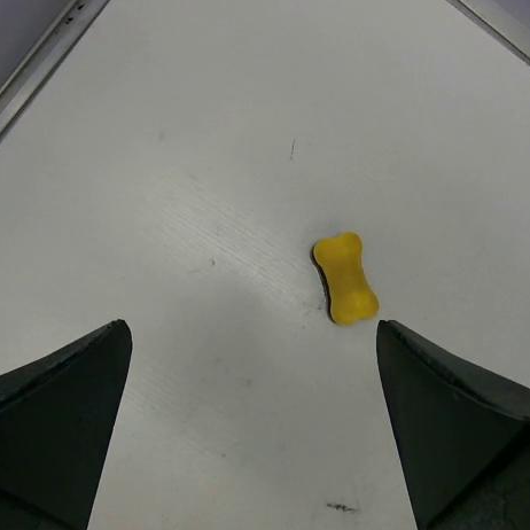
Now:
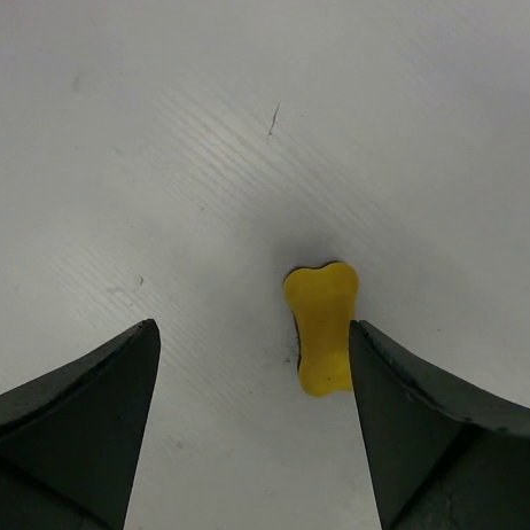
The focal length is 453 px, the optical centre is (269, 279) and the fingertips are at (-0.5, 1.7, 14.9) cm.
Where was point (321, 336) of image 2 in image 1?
[343, 282]
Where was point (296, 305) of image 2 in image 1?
[323, 262]
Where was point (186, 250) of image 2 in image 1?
[243, 239]
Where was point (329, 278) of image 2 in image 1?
[343, 242]
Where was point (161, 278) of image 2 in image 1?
[226, 259]
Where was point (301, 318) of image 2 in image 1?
[327, 270]
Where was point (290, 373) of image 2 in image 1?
[323, 316]
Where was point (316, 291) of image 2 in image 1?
[335, 251]
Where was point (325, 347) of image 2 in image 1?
[346, 288]
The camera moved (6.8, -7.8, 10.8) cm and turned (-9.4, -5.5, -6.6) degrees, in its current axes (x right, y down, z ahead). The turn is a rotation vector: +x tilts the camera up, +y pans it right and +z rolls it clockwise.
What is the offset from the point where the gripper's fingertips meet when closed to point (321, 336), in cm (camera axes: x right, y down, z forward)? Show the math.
Match in image 1: (343, 282)
Lens distortion: small
Corrected for the turn = (343, 282) rotated by (9.4, 5.5, 6.6) degrees = (393, 218)
Disparity in y = 218 - 336 = -118 px
Pixels from centre = 218 - 279 = -61 px
Depth = (focal length · move down - pixels from centre · move ahead) / disparity = (453 · (-7.8) - (-61) · 10.8) / (-118) = (-3533.4 - (-658.8)) / (-118) = -2874.6 / (-118) = 24.4 cm
Right of the camera = (x - centre x) · depth / focal length = (321 - 269) · 24.4 / 453 = 2.8 cm
Down from the camera = (y - centre y) · depth / focal length = (336 - 279) · 24.4 / 453 = 3.1 cm
Offset = (right, down, depth) - fingertips = (2.8, 3.1, 24.4) - (-0.5, 1.7, 14.9) = (3.3, 1.4, 9.5) cm
Between the fingers? no
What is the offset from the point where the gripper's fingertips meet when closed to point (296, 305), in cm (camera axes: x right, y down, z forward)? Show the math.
Match in image 1: (323, 262)
Lens distortion: small
Corrected for the turn = (323, 262) rotated by (9.4, 5.5, 6.6) degrees = (375, 195)
Disparity in y = 195 - 305 = -110 px
Pixels from centre = 195 - 279 = -84 px
Depth = (focal length · move down - pixels from centre · move ahead) / disparity = (453 · (-7.8) - (-84) · 10.8) / (-110) = (-3533.4 - (-907.2)) / (-110) = -2626.2 / (-110) = 23.9 cm
Right of the camera = (x - centre x) · depth / focal length = (296 - 269) · 23.9 / 453 = 1.4 cm
Down from the camera = (y - centre y) · depth / focal length = (305 - 279) · 23.9 / 453 = 1.4 cm
Offset = (right, down, depth) - fingertips = (1.4, 1.4, 23.9) - (-0.5, 1.7, 14.9) = (1.9, -0.3, 9.0) cm
Between the fingers? no
